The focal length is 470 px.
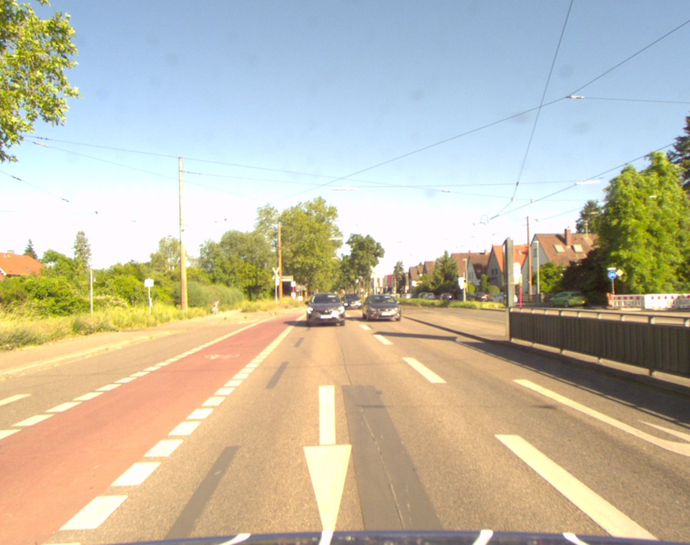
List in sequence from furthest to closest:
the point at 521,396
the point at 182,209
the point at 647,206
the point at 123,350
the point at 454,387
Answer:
the point at 647,206 → the point at 182,209 → the point at 123,350 → the point at 454,387 → the point at 521,396

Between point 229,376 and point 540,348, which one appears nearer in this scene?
point 229,376

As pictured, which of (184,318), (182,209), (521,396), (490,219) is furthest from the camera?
(182,209)

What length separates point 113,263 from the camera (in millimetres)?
37220

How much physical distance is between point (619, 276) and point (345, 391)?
38524 millimetres

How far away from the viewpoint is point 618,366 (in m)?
8.31

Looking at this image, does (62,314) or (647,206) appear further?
(647,206)

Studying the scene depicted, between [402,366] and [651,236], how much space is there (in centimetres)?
3511

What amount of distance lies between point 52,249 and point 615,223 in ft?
199

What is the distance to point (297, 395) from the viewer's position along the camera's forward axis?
7704 millimetres

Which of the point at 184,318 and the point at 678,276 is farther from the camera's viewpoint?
the point at 678,276

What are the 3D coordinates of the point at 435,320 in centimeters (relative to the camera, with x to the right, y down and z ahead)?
(452, 251, 2418)

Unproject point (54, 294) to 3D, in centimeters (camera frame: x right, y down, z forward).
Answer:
(-1508, 115, 2374)

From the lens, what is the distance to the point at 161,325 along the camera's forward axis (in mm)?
24570

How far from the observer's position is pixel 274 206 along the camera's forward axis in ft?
260

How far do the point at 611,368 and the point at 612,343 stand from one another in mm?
612

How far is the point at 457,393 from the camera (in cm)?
759

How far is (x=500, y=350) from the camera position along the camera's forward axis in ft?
41.8

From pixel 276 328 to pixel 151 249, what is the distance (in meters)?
58.8

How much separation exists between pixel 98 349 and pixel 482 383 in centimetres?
1164

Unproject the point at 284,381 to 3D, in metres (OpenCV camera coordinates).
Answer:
(-1.18, 2.12, 8.96)

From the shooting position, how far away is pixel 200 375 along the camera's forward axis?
386 inches

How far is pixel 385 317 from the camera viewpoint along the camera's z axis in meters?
25.6
